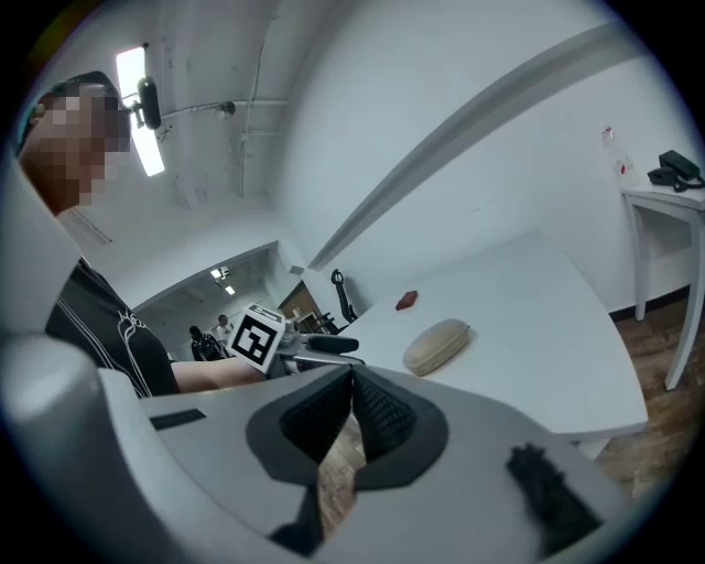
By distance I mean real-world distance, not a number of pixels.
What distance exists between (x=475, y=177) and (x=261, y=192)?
287.9 centimetres

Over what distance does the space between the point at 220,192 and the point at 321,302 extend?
238.2 cm

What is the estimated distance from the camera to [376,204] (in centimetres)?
132.5

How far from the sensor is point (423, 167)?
3.075 ft

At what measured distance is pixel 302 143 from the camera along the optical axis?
4.522 feet

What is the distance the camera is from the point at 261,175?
2.069 metres

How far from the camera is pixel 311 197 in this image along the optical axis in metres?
1.663

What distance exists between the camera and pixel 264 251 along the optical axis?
3753 millimetres

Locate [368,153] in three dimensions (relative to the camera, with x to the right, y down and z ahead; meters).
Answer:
(0.105, -0.886, 1.006)

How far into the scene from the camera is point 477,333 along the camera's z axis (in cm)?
31.8

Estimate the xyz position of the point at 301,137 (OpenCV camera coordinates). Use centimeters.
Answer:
(-52.9, -144.6, 134.5)

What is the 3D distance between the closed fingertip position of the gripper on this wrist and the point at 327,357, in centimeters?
12.0

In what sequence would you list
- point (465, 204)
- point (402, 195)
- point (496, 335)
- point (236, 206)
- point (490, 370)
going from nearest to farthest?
point (490, 370), point (496, 335), point (465, 204), point (402, 195), point (236, 206)

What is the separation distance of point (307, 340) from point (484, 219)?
44.55 inches

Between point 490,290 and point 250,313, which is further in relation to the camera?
point 490,290

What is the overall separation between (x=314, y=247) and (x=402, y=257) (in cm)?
114.6

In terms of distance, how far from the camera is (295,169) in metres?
1.627

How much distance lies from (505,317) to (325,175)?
1615 mm

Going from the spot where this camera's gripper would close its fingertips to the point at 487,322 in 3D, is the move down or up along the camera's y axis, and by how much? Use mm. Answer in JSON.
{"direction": "down", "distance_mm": 48}

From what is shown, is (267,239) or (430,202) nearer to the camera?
(430,202)

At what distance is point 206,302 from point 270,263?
2.578 meters

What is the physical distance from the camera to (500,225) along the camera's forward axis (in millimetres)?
764

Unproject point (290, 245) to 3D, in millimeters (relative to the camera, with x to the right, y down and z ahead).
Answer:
(-957, -524, 2407)

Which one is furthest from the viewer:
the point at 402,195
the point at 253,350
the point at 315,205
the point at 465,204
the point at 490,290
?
the point at 315,205

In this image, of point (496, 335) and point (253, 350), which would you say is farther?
point (496, 335)

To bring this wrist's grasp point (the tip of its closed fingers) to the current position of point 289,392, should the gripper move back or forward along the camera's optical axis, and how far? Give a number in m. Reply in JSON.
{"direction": "back", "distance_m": 0.039}

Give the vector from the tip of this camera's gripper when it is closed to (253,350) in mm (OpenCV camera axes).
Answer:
(-121, 39, 80)
